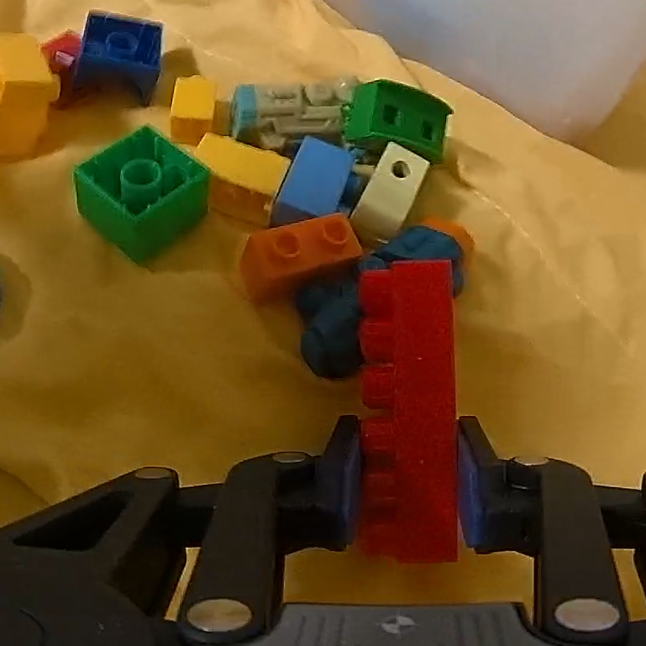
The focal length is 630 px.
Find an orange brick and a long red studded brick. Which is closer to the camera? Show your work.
Orange brick: at (297, 255), depth ≈ 17.1 cm
Long red studded brick: at (411, 411), depth ≈ 12.6 cm
Comparison: 12.6 < 17.1
Closer to the camera: long red studded brick
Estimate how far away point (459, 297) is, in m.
0.201
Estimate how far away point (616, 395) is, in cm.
19.7
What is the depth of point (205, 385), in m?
0.157
